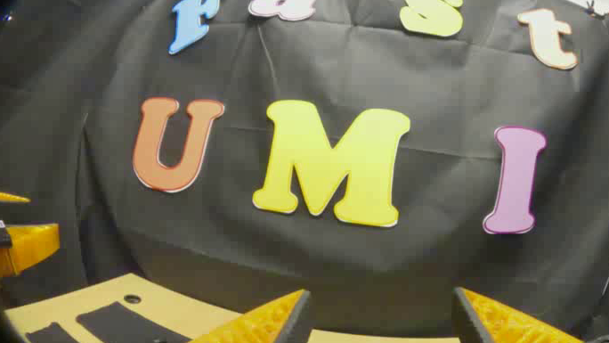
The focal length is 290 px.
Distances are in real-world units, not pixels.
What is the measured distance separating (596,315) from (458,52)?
1066 mm

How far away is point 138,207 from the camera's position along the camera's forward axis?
751 millimetres

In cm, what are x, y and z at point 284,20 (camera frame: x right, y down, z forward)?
(-9.1, -50.5, 74.6)

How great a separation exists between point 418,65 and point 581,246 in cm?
76.2

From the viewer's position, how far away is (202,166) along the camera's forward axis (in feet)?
2.407

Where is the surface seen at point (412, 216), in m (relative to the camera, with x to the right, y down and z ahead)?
(0.244, 0.119, 0.611)

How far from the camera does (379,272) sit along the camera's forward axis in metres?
0.614

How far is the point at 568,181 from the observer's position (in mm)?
526

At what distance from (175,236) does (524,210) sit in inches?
36.67

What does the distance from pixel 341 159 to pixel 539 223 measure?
554 millimetres

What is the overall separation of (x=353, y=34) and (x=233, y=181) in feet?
1.796

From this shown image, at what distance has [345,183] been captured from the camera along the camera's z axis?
657mm

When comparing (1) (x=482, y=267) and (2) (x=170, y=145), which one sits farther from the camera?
(2) (x=170, y=145)

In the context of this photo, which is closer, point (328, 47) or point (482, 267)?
point (482, 267)

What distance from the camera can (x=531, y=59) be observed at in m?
0.593

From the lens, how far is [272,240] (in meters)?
0.674

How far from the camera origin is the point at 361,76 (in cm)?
68.2

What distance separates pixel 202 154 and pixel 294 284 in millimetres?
442

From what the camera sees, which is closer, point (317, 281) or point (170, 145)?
point (317, 281)

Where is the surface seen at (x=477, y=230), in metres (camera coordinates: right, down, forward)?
(0.404, 0.162, 0.575)

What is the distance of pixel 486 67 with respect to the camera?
2.054 feet
